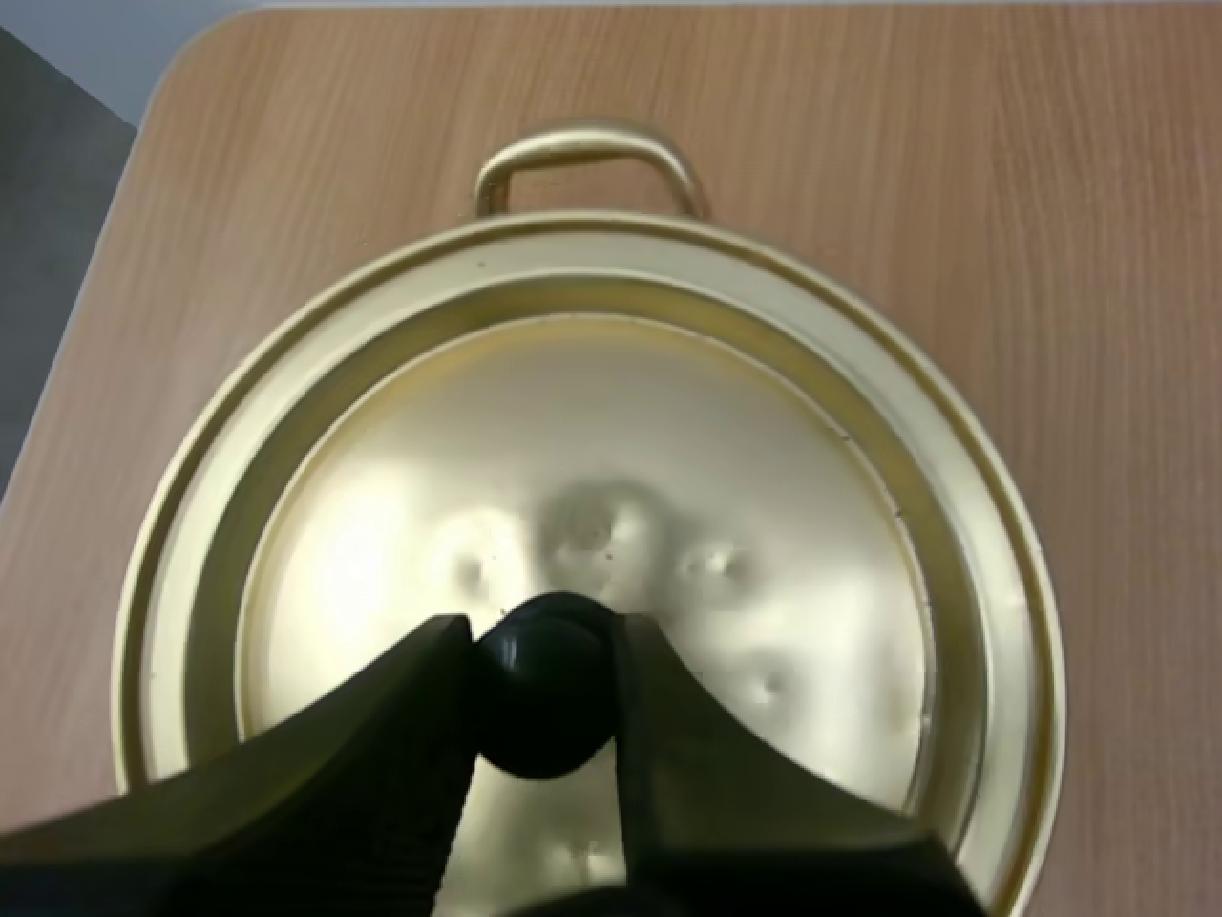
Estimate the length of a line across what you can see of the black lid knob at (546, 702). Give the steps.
Actual size ≈ 2.9 cm
Edge pixels: (546, 595), (546, 778)
Size in the image = 778 − 595 = 183 px
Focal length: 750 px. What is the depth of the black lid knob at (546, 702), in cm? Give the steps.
Depth = focal length × actual size ÷ size in the image = 750 × 2.9 ÷ 183 = 11.9 cm
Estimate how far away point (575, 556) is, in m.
0.157
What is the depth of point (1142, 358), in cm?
20.7
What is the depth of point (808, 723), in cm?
14.6
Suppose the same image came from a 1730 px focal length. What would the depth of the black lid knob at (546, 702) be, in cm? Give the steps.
Depth = focal length × actual size ÷ size in the image = 1730 × 2.9 ÷ 183 = 27.4 cm
